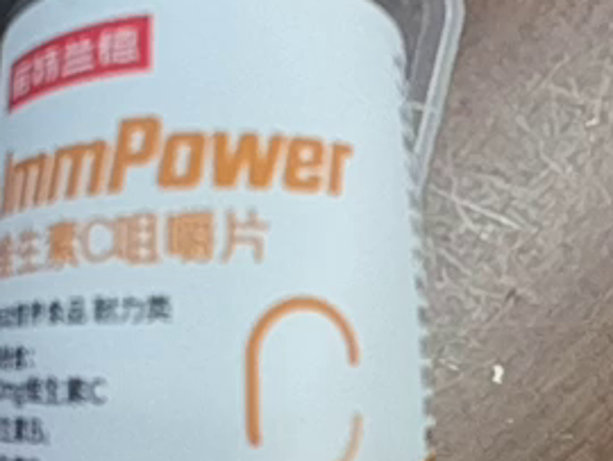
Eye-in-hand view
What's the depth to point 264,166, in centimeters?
6.8cm.
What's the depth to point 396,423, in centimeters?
7.1cm.
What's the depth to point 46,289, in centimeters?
6.7cm.
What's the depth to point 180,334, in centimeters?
6.4cm.
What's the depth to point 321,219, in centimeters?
7.0cm.
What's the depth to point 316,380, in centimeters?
6.6cm.
